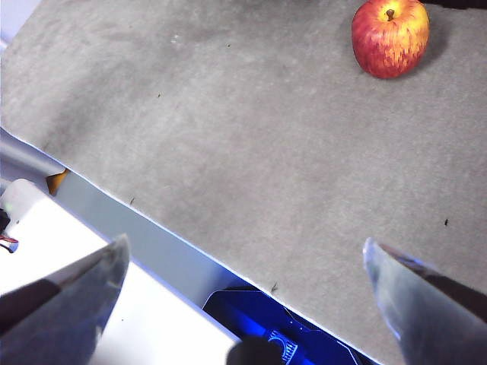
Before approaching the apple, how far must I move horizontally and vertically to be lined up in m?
Right: 0.127 meters, up: 0.082 meters.

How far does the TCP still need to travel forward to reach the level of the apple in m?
0.219 meters.

